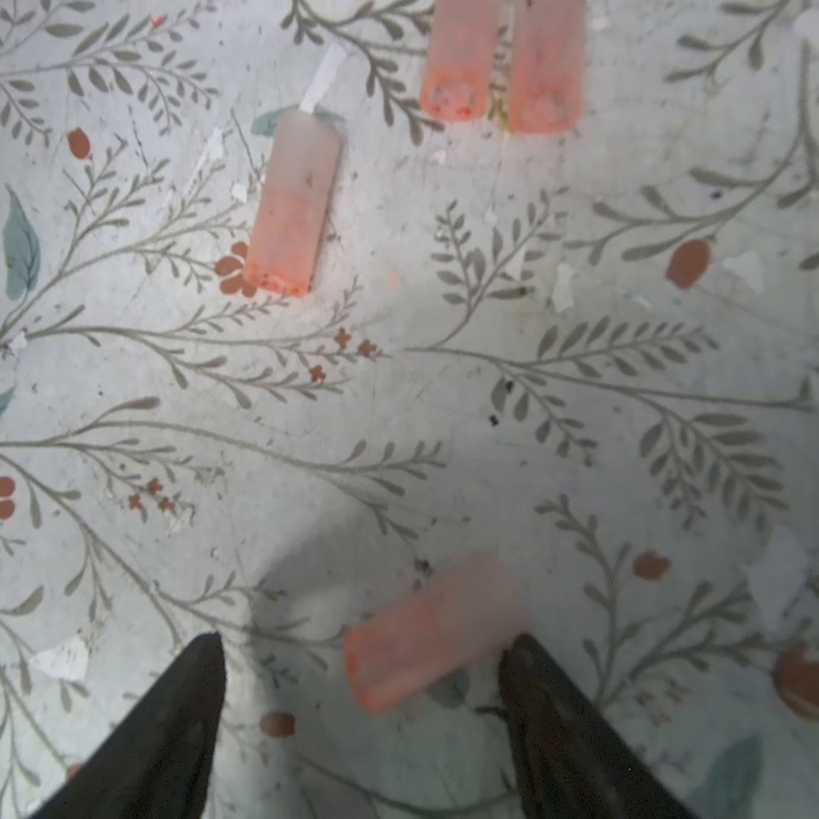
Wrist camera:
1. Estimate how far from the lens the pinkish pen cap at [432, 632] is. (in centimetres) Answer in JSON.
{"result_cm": 10.0}
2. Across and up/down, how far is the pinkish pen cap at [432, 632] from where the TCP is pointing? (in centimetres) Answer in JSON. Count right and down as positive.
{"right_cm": 1.6, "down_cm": -0.1}
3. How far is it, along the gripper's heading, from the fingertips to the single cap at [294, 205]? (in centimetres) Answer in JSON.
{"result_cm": 5.1}
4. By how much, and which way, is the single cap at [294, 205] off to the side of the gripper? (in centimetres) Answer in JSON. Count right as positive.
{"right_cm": -1.5}
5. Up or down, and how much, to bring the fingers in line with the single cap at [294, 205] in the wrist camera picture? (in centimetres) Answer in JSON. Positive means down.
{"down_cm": -7.7}
